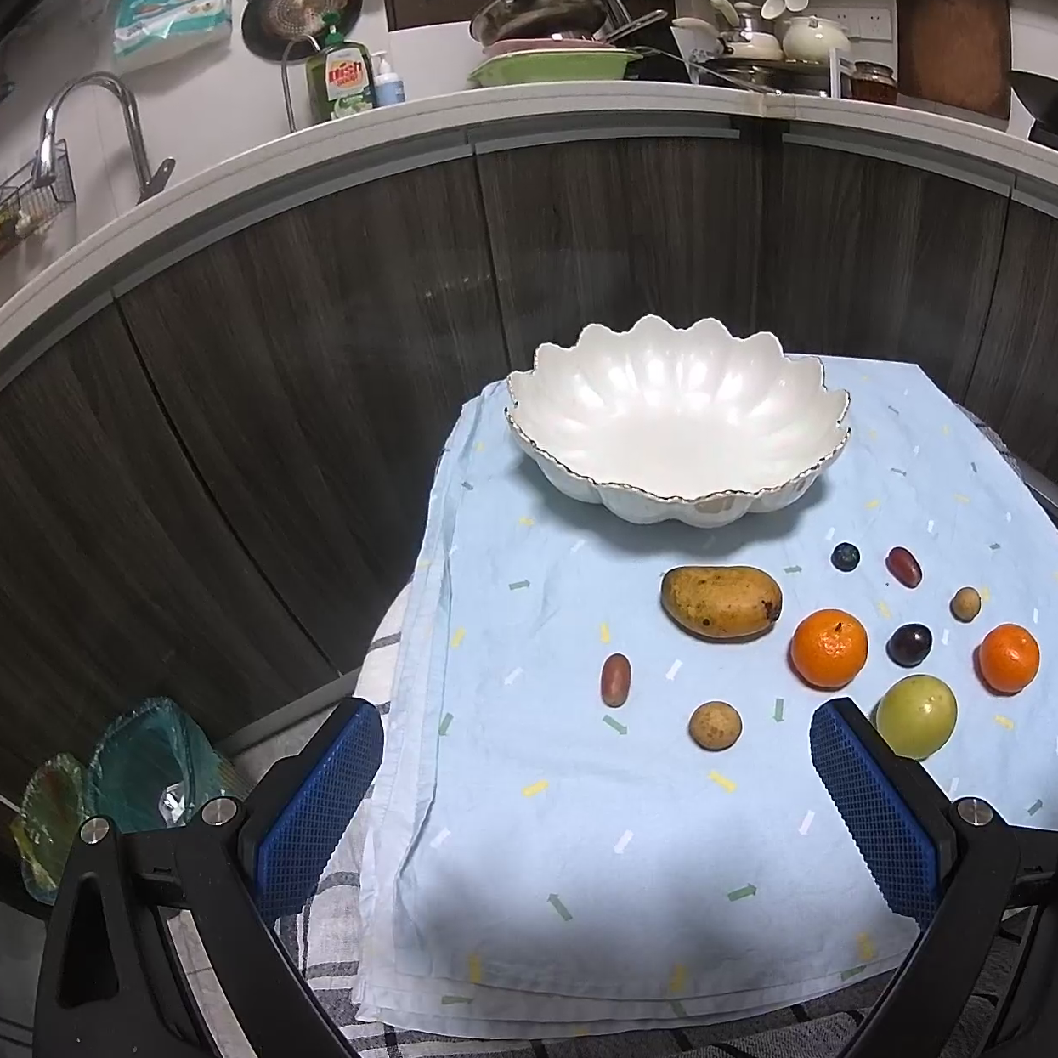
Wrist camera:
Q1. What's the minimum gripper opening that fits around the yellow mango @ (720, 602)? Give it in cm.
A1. 4.6 cm

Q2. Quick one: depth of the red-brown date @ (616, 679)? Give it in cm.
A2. 29.0 cm

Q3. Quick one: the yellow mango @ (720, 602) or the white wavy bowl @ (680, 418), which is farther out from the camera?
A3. the white wavy bowl

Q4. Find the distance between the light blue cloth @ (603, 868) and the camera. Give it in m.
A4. 0.225 m

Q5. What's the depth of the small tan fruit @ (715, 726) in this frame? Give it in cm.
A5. 25.7 cm

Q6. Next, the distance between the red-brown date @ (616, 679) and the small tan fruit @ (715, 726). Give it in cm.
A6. 6.3 cm

